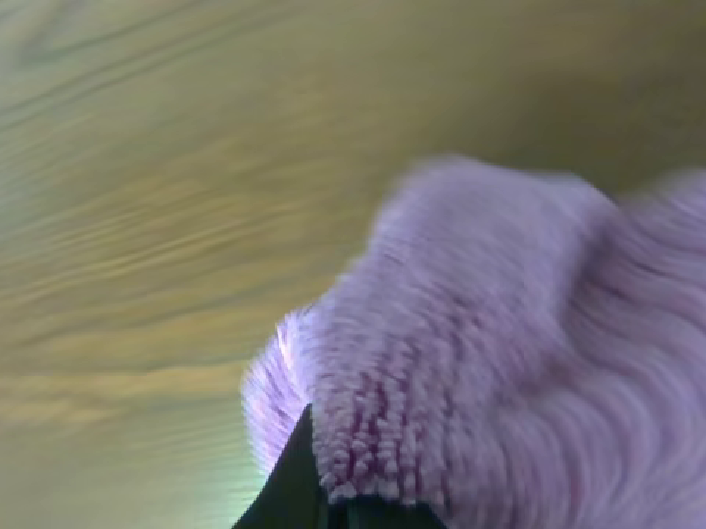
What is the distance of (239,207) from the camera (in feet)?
0.80

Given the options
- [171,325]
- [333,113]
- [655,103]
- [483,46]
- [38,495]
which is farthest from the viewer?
[38,495]

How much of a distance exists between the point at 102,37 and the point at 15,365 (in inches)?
8.38

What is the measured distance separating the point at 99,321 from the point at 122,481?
0.09m

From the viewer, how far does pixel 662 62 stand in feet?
0.62

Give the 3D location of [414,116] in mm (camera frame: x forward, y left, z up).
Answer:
(219, -28, 68)

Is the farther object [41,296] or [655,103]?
[41,296]

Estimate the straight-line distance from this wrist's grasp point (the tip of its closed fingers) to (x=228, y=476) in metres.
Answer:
0.17

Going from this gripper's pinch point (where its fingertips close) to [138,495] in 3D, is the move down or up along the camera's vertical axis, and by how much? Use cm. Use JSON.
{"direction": "down", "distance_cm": 9.1}

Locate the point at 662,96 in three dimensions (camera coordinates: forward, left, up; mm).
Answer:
(188, -119, 65)

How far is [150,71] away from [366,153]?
0.483ft

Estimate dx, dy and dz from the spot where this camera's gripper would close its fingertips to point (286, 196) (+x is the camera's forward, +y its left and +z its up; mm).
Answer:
(142, 29, 69)

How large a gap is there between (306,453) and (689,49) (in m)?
0.21

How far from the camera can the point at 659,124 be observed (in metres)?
0.19

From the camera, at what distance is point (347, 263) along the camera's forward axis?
0.22 m

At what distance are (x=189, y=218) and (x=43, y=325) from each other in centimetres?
12.3

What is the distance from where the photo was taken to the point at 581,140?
0.20m

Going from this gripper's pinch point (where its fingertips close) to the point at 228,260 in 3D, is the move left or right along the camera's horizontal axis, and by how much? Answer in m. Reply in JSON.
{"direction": "left", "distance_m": 0.060}

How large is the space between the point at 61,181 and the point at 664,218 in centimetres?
31.9

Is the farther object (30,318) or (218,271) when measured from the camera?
(30,318)

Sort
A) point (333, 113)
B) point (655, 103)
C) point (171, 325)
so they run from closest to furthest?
1. point (655, 103)
2. point (333, 113)
3. point (171, 325)

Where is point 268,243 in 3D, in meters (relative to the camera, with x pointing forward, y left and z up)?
(0.238, 0.043, 0.011)

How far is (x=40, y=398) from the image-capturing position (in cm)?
28.0

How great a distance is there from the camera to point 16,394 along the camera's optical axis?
0.29 meters

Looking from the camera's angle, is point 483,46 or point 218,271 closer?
point 483,46

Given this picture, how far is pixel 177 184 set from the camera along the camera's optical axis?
25.9 cm

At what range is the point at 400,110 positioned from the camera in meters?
0.22
